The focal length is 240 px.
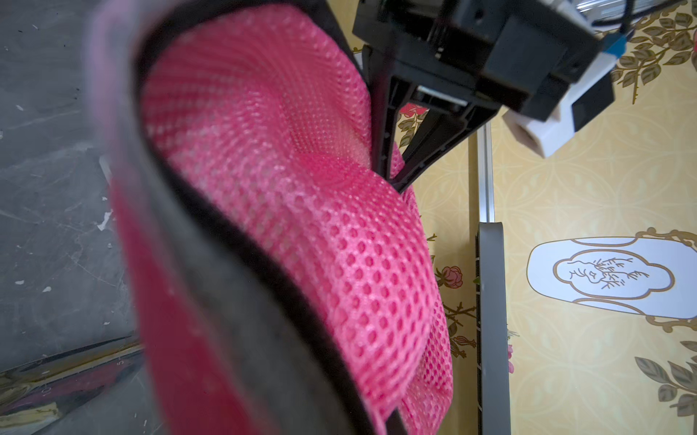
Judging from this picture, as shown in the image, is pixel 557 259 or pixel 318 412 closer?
pixel 318 412

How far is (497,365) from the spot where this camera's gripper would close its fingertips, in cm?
35.3

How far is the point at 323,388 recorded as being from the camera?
59 mm

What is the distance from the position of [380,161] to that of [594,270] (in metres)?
0.552

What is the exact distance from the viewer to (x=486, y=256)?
0.385m

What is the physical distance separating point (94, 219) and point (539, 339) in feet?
2.278

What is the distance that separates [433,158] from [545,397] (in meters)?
0.535

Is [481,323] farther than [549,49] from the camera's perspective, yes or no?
Yes

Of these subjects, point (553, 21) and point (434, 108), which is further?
point (434, 108)

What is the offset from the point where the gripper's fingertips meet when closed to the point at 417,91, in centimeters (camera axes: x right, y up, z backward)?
(2.8, 10.6, -1.9)

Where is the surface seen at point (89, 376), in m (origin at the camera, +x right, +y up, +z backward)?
(-0.271, -0.149, -0.248)

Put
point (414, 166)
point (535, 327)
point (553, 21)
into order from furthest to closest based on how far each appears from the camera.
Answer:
1. point (535, 327)
2. point (414, 166)
3. point (553, 21)

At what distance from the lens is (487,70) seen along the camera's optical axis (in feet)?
0.299

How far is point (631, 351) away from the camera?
0.414 meters

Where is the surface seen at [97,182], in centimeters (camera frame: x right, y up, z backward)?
(-28.2, 3.7, -26.6)

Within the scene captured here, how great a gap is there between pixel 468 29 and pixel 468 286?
532 mm

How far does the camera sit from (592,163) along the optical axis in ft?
1.634

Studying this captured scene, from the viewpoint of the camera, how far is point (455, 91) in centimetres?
11.2

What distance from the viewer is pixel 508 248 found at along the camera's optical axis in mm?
519

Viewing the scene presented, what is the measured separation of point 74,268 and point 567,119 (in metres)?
0.435

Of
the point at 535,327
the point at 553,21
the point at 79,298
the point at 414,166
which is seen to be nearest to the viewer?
the point at 553,21

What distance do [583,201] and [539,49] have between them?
55.9cm

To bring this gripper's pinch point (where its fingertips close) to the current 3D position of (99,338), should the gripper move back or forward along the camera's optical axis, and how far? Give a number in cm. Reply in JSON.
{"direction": "forward", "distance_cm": 16.8}

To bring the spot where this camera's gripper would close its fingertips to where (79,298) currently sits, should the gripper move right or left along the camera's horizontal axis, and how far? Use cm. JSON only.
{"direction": "left", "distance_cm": 28.5}

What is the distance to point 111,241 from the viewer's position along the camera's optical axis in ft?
0.904

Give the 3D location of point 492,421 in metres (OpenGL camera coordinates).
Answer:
(0.187, -0.260, -0.336)

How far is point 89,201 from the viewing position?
260 mm
